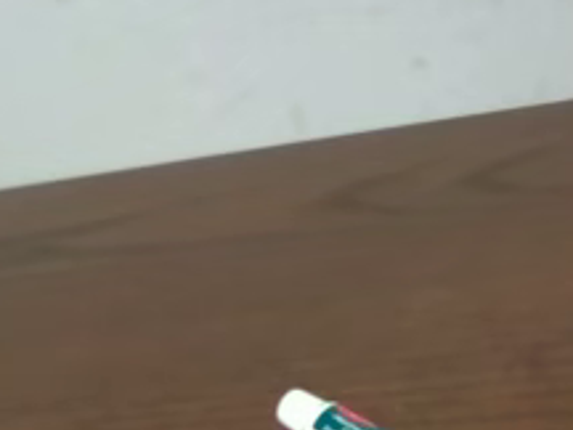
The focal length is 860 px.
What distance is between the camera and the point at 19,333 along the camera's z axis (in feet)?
1.583

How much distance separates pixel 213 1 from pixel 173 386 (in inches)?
11.09

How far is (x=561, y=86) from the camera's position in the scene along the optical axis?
59.3 centimetres

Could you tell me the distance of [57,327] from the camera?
1.573 feet

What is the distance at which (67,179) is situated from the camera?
657 mm

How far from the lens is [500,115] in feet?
1.965

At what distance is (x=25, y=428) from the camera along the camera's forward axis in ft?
1.335

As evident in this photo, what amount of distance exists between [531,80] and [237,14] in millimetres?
205

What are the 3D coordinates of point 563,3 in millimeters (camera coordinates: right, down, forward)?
(185, -141, 566)

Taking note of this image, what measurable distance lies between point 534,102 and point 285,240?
0.722ft

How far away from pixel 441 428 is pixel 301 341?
0.098m

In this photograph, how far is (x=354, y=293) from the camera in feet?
1.455

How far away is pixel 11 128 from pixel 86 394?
0.282 meters

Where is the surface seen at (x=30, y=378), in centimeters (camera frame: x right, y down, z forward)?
(-12.5, 8.2, 44.2)

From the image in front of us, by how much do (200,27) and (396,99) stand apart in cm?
14.1

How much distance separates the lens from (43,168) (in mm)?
655

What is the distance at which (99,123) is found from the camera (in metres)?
0.635

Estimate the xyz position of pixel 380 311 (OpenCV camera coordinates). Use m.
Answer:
(0.047, 0.048, 0.424)
